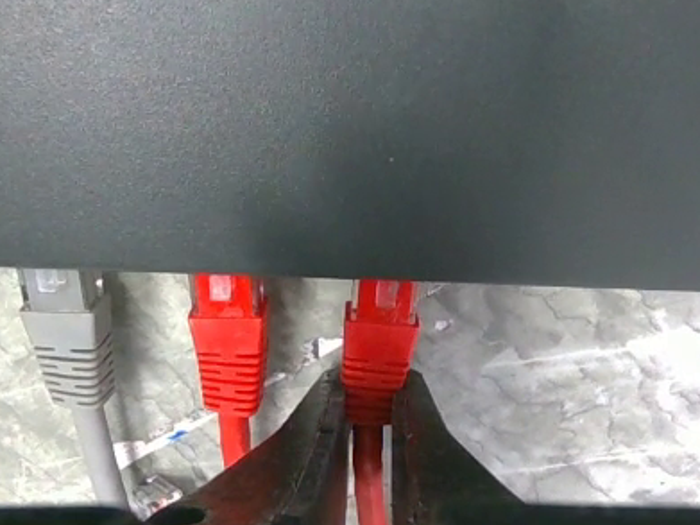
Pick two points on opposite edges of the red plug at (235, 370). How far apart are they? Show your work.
Actual size ≈ 1.2 cm
Opposite edges: (199, 370), (264, 370)
Size in the image = 264 − 199 = 65 px
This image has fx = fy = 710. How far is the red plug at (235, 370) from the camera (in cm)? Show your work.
Distance = focal length × actual size / size in the image = 710 × 1.2 / 65 = 13.1 cm
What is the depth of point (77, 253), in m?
0.109
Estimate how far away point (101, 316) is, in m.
0.126
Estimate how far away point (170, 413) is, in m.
0.153
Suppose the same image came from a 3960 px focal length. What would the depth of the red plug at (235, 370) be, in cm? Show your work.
Distance = focal length × actual size / size in the image = 3960 × 1.2 / 65 = 73.1 cm
